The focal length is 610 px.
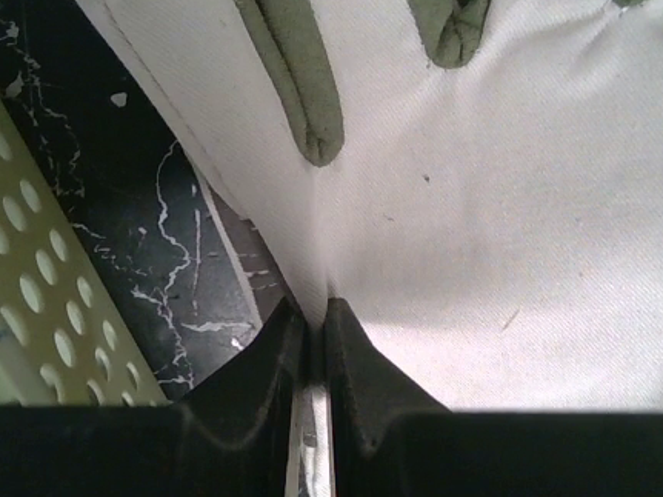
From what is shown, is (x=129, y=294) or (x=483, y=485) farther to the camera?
(x=129, y=294)

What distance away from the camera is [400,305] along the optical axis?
14.9cm

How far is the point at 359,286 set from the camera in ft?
0.48

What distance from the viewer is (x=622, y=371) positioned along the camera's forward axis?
0.15m

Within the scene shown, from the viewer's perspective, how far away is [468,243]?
0.462 ft

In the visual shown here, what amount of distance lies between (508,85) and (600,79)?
18 millimetres

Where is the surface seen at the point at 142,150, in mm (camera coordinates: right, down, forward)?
(-56, -29, 176)

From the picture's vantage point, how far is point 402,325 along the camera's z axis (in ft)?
0.50

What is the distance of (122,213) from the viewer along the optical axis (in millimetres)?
182

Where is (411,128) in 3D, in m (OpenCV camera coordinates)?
(0.017, -0.026, 0.132)

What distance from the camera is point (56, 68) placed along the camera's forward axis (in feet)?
0.54

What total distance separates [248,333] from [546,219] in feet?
0.35

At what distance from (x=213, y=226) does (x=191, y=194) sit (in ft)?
0.04

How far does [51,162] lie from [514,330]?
13.6cm

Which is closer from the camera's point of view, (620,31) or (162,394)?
(620,31)

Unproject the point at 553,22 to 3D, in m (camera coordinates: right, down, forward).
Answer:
(0.044, -0.045, 0.120)

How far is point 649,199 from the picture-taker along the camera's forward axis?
132 mm

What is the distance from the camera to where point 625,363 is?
0.15 metres

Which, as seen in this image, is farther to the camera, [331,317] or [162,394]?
[162,394]

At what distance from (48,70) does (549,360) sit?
6.11 inches

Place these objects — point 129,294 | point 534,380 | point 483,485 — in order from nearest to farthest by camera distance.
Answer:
point 483,485 → point 534,380 → point 129,294

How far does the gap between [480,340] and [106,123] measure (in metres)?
0.12

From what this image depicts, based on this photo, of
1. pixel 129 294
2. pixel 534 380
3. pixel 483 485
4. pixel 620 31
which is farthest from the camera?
pixel 129 294
